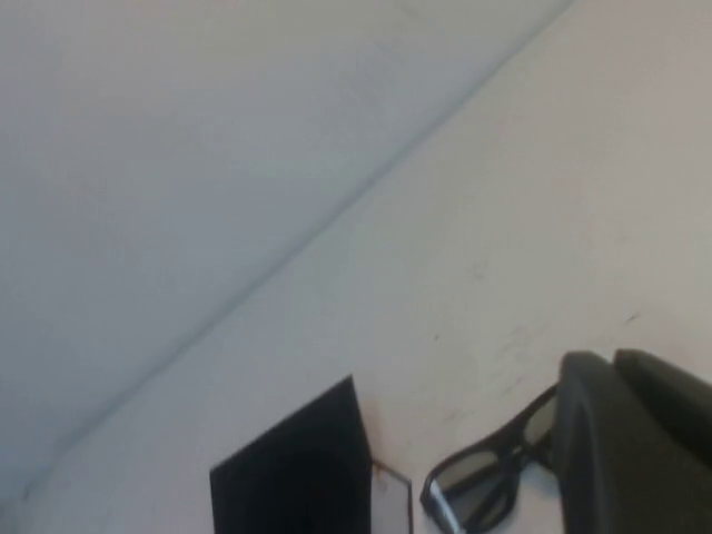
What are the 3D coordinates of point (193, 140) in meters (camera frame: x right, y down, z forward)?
(-0.197, -0.173, 0.832)

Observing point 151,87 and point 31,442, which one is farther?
point 31,442

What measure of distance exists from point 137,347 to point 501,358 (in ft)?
2.250

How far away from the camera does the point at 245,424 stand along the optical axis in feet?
2.691

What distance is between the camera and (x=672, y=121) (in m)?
0.536

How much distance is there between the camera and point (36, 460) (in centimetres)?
117.9

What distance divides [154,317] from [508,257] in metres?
0.600

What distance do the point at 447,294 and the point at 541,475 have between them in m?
0.248

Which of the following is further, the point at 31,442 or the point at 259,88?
the point at 31,442

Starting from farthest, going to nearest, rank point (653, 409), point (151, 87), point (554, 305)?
1. point (151, 87)
2. point (554, 305)
3. point (653, 409)

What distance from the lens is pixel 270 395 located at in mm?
813

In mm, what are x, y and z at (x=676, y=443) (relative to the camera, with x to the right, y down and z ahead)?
(42, 21, 90)

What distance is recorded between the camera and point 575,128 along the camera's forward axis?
64.3 cm

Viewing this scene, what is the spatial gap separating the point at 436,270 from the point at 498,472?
0.285 metres

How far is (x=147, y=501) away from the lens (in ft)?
2.963

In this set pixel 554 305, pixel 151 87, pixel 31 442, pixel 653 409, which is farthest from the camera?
pixel 31 442

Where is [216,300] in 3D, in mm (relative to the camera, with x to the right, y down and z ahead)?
(-205, 29, 1005)

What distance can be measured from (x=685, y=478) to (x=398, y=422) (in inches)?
20.12

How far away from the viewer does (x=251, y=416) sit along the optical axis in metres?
0.820

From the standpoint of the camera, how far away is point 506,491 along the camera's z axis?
1.400 ft

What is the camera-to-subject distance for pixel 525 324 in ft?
1.734

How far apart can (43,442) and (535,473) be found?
3.213 ft

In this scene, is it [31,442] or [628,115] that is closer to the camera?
[628,115]
